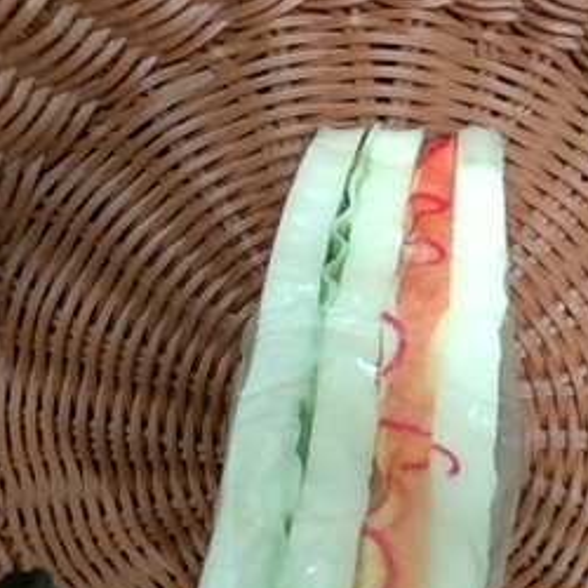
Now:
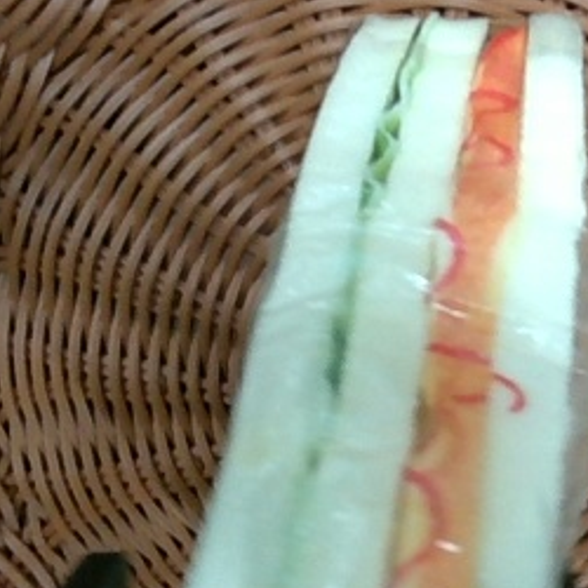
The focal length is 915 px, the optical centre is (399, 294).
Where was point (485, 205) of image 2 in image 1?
[423, 301]
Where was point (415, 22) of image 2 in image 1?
[361, 132]
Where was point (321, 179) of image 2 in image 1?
[285, 279]
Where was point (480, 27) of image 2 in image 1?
[417, 136]
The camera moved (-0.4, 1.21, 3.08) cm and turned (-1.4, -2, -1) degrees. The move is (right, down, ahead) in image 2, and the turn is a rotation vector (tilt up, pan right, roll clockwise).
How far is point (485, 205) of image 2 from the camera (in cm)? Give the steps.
Match in image 1: (423, 301)
Lens distortion: small
Without the rotation = (423, 301) rotated by (1.4, 2, 1) degrees = (455, 279)
Parallax in y = 279 - 205 = 74 px
Pixels from centre = 279 - 294 = -15 px
Depth = (focal length * move down - pixels from centre * move ahead) / parallax = (915 * 1.21 - (-15) * 3.08) / 74 = (1107.15 - (-46.2)) / 74 = 1153.35 / 74 = 15.6 cm
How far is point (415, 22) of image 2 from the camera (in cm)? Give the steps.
Match in image 1: (361, 132)
Lens distortion: small
Without the rotation = (361, 132) rotated by (1.4, 2, 1) degrees = (396, 109)
Parallax in y = 109 - 22 = 87 px
Pixels from centre = 109 - 294 = -185 px
Depth = (focal length * move down - pixels from centre * move ahead) / parallax = (915 * 1.21 - (-185) * 3.08) / 87 = (1107.15 - (-569.8)) / 87 = 1676.95 / 87 = 19.3 cm
